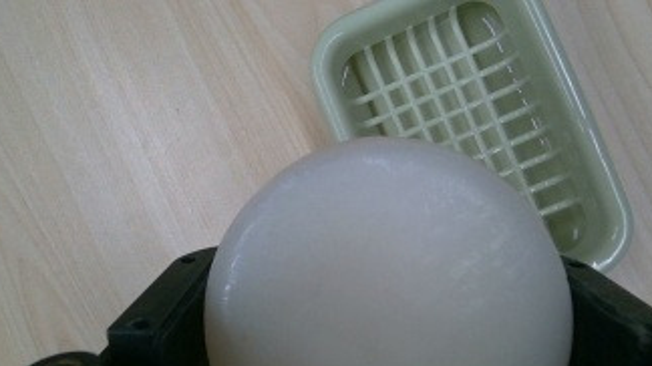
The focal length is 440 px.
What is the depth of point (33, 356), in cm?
20.8
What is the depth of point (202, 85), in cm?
19.6
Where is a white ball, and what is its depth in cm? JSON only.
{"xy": [389, 314], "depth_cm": 7.2}
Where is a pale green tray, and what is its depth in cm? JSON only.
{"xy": [443, 71], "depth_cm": 17.1}
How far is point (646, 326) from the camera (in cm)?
6.6
